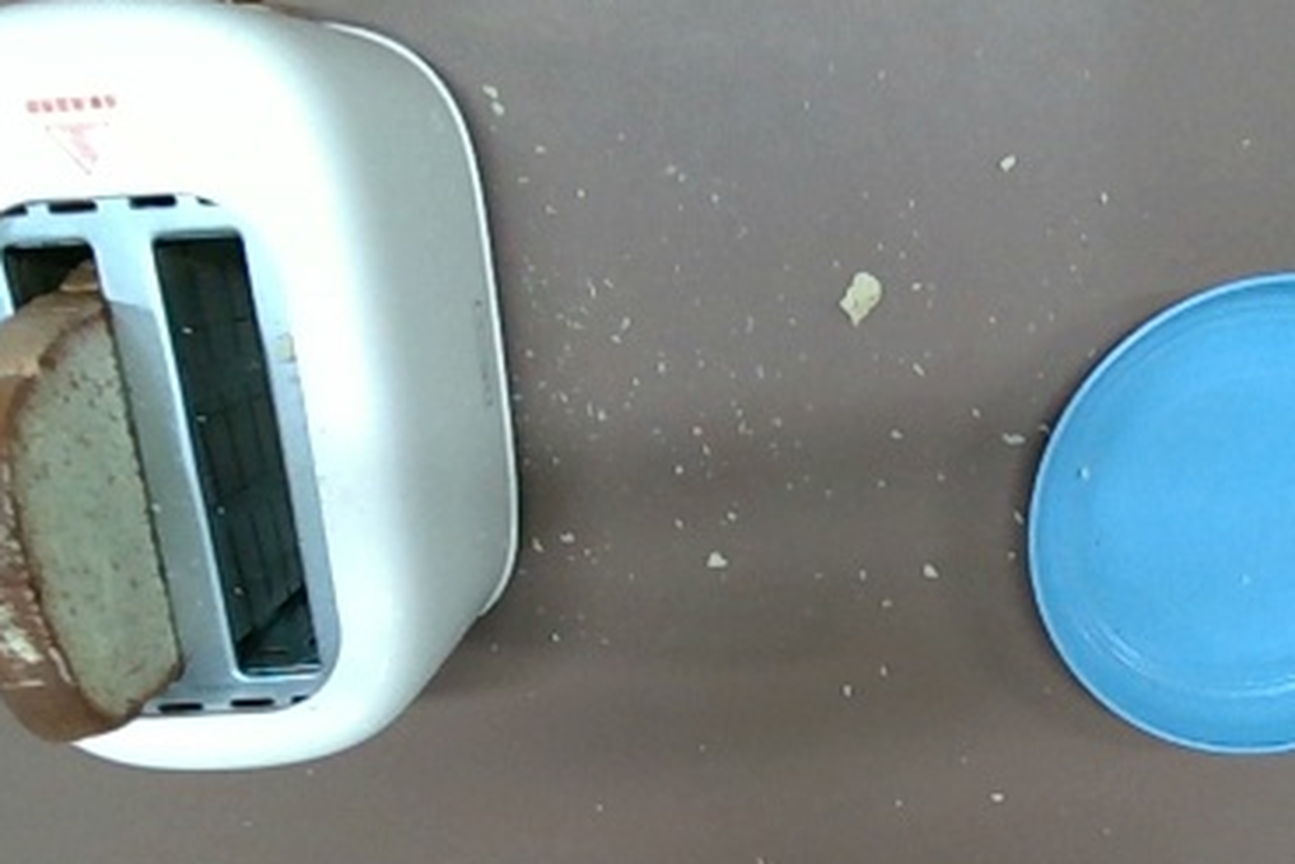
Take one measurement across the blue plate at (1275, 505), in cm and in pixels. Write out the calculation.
Physical span ≈ 19.8 cm
Opposite edges: (1274, 278), (1274, 750)
Apparent span = 750 - 278 = 472 px
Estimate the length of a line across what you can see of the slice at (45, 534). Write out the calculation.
Physical span ≈ 10.7 cm
Opposite edges: (2, 328), (87, 735)
Apparent span = √((87 - 2)² + (735 - 328)²) = 416 px
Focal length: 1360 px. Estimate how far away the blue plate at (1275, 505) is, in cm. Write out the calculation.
Depth = focal length × physical span / apparent span = 1360 × 19.8 / 472 = 57.1 cm
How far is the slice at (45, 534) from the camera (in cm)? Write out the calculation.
Depth = focal length × physical span / apparent span = 1360 × 10.7 / 416 = 35.0 cm
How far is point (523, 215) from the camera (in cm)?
52.0
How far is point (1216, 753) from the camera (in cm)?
60.1
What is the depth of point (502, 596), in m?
0.567
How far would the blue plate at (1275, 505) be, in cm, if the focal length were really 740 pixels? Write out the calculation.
Depth = focal length × physical span / apparent span = 740 × 19.8 / 472 = 31.0 cm
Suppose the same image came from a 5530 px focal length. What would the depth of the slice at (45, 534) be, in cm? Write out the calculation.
Depth = focal length × physical span / apparent span = 5530 × 10.7 / 416 = 142.2 cm
